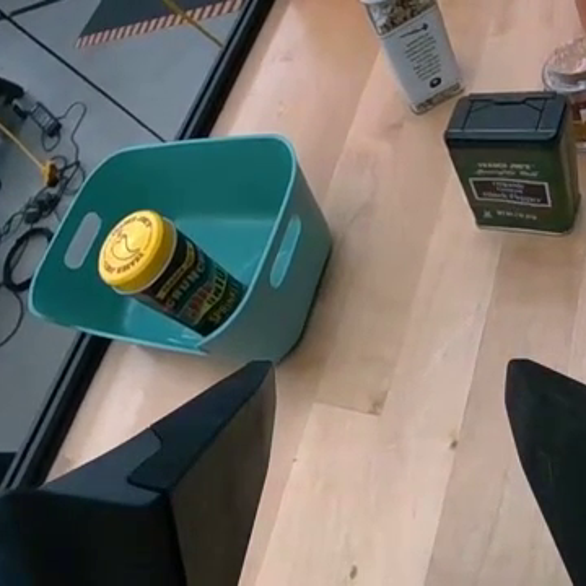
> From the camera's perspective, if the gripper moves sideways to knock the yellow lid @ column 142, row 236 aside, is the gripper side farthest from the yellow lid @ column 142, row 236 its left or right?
right
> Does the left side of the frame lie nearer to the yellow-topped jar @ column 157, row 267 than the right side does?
yes
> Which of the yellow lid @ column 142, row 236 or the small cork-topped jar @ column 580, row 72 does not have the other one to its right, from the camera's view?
the small cork-topped jar
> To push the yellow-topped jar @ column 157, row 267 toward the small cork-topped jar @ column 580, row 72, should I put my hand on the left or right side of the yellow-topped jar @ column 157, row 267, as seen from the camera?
left
